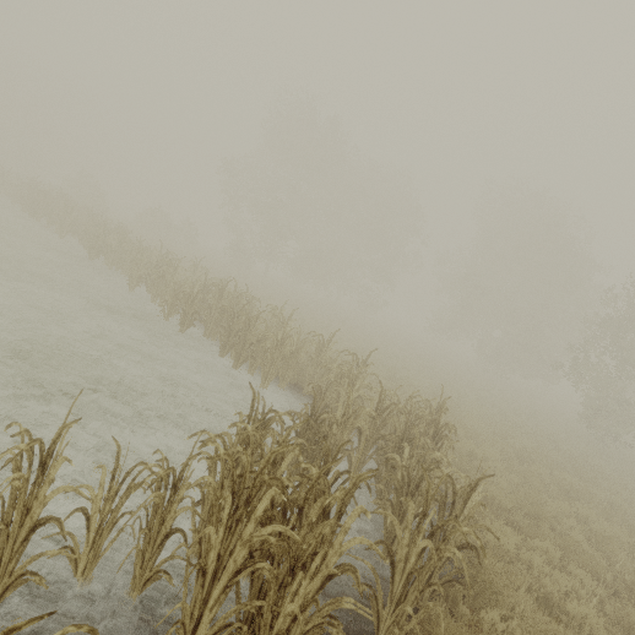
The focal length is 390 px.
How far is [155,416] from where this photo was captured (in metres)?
7.38

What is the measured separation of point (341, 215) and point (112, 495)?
3474cm

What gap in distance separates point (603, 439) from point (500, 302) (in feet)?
63.3

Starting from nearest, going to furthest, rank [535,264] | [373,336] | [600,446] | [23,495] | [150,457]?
1. [23,495]
2. [150,457]
3. [600,446]
4. [373,336]
5. [535,264]

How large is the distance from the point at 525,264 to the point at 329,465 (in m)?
33.6

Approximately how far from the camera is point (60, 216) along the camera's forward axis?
1990 centimetres

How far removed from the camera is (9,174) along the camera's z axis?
25.0m

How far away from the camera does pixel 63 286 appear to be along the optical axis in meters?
12.5

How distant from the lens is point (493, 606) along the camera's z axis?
18.2 ft

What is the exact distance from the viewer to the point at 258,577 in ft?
11.7

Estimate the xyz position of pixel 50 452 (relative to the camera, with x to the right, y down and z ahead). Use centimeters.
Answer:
(-211, 106, 315)

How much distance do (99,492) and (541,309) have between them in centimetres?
3478

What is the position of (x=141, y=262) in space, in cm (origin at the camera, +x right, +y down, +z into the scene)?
(-657, -208, 1444)

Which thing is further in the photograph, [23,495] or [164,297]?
[164,297]

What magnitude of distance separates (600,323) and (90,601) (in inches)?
1001

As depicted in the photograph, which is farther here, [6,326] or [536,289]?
[536,289]

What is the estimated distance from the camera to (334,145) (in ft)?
112

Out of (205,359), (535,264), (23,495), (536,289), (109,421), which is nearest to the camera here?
(23,495)

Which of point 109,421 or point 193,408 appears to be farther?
point 193,408

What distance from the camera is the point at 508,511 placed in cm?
866

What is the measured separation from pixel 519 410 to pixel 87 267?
875 inches
